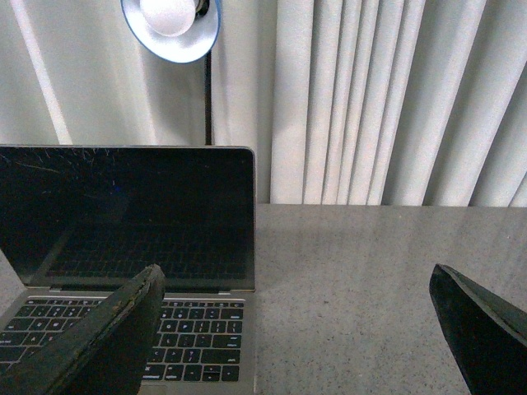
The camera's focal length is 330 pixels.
To move the lamp closer to the middle of the picture, which way would it have to go, left or right? right
The lamp never gets reached by a sideways scan starting at the image centre if the scan goes which way, left or right? right
Is there more horizontal room between the white bulb and the right edge of the photo than between it and the left edge? yes
